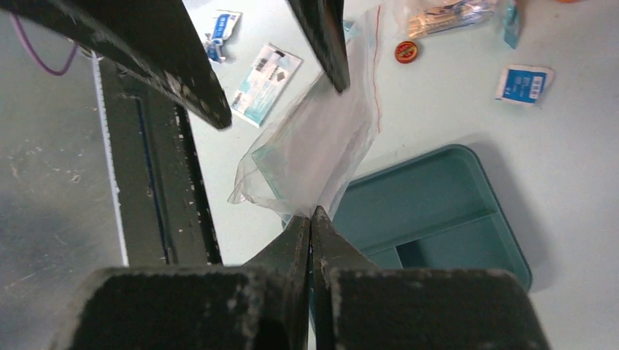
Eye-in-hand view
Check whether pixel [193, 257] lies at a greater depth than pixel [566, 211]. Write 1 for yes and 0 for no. 1
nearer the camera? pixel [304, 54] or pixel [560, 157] pixel [560, 157]
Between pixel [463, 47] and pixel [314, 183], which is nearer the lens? pixel [314, 183]
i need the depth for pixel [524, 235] around 0.311m
